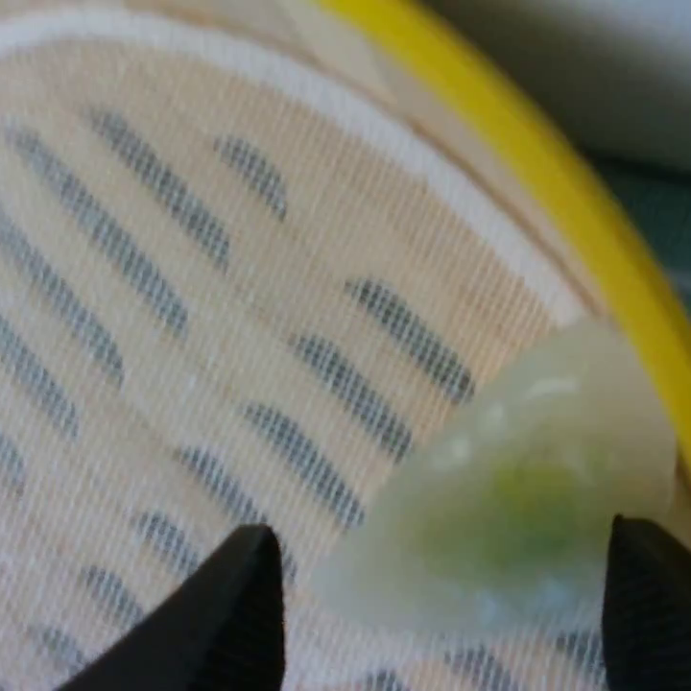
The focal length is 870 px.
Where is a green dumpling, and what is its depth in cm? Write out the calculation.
Location: (471, 558)
Edges: (439, 434), (595, 599)
Size in pixels = √((595 - 439)² + (599 - 434)²) = 227 px
Physical size ≈ 3.6 cm
Depth = focal length × physical size / size in pixels = 870 × 3.6 / 227 = 13.8 cm
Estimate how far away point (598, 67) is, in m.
0.14
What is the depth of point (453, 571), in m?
0.14
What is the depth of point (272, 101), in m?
0.15
